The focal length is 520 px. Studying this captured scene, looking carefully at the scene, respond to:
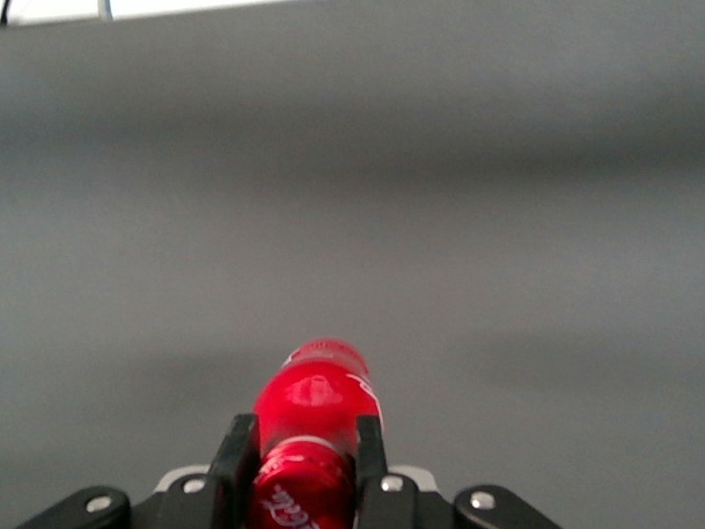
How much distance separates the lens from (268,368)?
1.815 ft

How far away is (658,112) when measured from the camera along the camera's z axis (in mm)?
532

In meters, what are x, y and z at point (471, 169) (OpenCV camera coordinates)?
(0.121, -0.097, 0.539)

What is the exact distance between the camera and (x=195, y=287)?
553 millimetres

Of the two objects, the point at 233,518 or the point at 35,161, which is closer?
the point at 233,518

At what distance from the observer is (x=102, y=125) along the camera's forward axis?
54.8 centimetres

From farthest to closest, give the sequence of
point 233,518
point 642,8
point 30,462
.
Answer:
point 30,462, point 642,8, point 233,518

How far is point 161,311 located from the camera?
55.4cm

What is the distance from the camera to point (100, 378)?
0.560 meters

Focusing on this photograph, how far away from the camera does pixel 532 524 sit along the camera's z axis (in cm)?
9.5

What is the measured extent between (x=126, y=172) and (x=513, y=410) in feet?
1.579

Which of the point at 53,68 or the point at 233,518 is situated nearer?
the point at 233,518

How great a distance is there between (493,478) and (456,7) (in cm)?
48.9

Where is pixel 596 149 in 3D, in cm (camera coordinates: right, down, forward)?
(24.6, -11.7, 53.5)

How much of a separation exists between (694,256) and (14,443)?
756mm

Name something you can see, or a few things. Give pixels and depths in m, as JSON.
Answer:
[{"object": "bottle", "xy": [313, 453], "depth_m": 0.129}]

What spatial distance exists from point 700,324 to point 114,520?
594 mm

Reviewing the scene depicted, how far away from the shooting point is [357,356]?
9.56 inches
